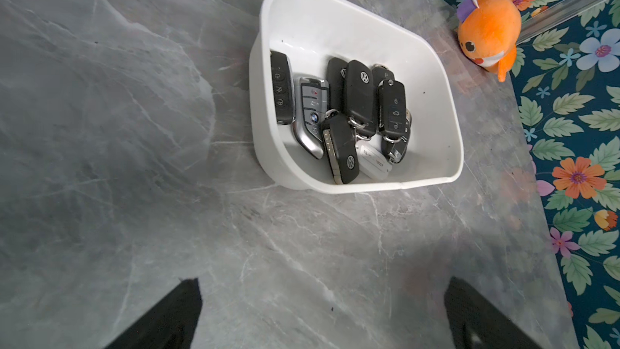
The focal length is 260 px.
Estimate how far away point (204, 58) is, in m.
0.215
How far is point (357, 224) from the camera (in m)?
0.265
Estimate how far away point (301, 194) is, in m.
0.237
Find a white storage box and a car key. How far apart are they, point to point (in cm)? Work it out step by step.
White storage box: at (313, 26), depth ≈ 25.0 cm
Car key: at (311, 104), depth ≈ 24.8 cm
Gap across the image ≈ 7.2 cm
Depth gap = 25.0 − 24.8 = 0.2 cm
Distance = √(gap across the image² + depth gap²) = √(7.2² + 0.2²) = 7.2 cm
